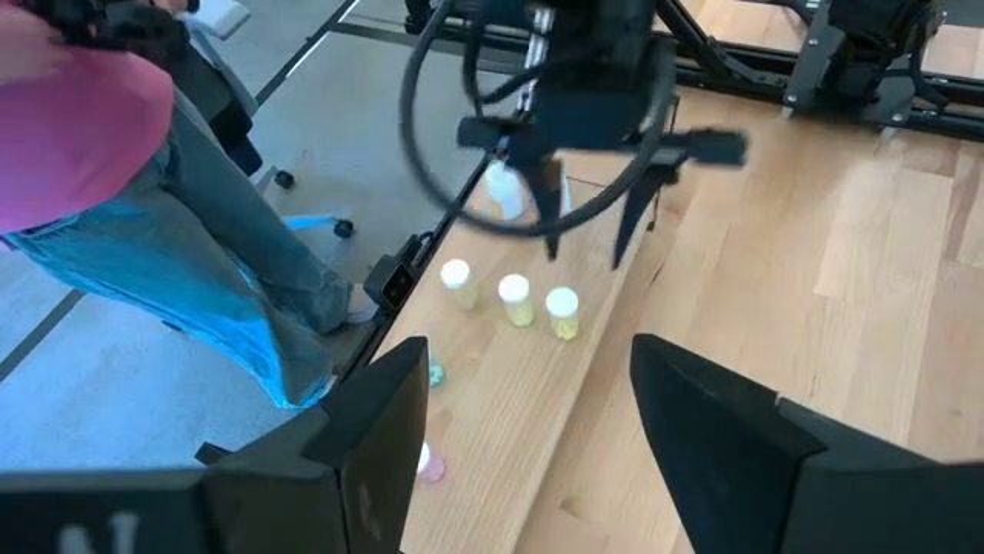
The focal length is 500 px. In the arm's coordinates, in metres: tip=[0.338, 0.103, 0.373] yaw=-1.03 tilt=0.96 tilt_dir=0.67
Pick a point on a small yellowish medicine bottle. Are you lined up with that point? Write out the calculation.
Small yellowish medicine bottle: at (514, 285)
Going straight down, the gripper lands at: (584, 538)
Error right in the picture ≈ -0.038 m
Error up in the picture ≈ 0.187 m
Picture right, in the arm's axes = (cos(yaw), sin(yaw)) = (cos(-1.03), sin(-1.03)) = (0.515, -0.857)
Picture up, in the arm's axes = (-sin(yaw), cos(yaw)) = (0.857, 0.515)
Move = error right × picture right + error up × picture up = -0.038 × (0.515, -0.857) + 0.187 × (0.857, 0.515) = (0.141, 0.129) m
Target = tip + move = (0.338, 0.103) + (0.141, 0.129) = (0.479, 0.232) m
Distance to move = √(0.141² + 0.129²) = 0.191 m
Lined up (within 0.02 m)? 0.191 ≥ 0.02, so no
